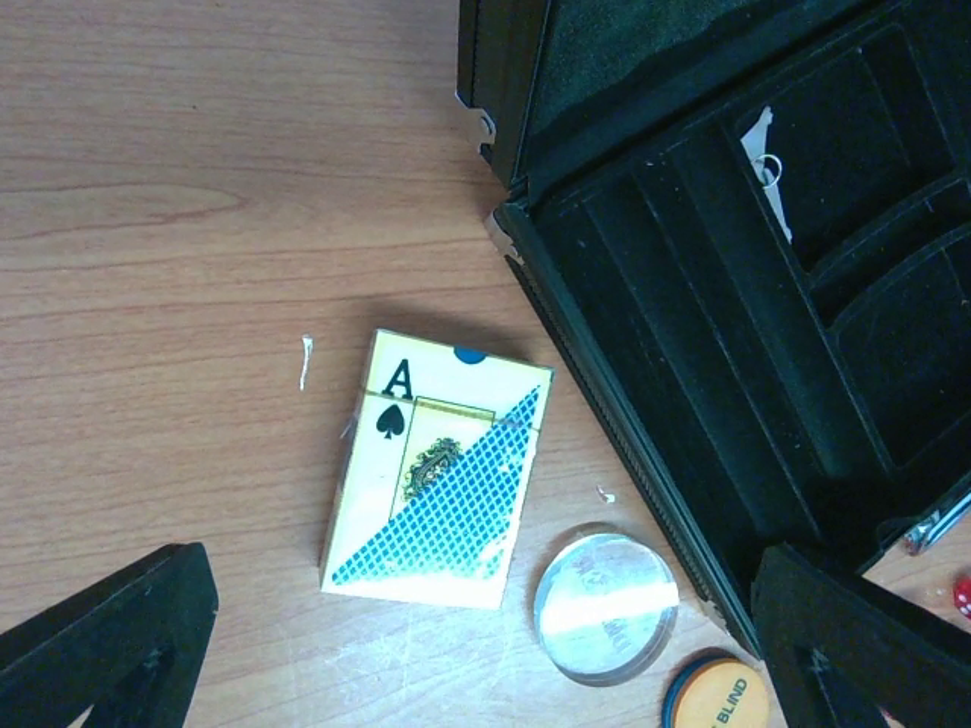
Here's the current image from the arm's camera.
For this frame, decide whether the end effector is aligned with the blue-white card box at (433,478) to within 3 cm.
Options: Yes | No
No
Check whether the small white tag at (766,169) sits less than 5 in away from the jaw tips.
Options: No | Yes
No
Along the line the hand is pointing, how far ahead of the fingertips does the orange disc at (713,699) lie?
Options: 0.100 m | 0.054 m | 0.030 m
0.100 m
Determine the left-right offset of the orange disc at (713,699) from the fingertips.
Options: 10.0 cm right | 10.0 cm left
10.0 cm right
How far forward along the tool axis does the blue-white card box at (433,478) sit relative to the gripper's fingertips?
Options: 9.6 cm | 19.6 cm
9.6 cm
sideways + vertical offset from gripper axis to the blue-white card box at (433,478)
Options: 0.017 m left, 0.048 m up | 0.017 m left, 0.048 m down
0.017 m left, 0.048 m down
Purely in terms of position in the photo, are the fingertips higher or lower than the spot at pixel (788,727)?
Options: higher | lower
higher
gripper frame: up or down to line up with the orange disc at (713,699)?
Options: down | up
down
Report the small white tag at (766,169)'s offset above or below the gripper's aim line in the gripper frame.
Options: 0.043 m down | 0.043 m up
0.043 m up
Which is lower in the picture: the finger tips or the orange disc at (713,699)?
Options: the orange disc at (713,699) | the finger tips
the orange disc at (713,699)
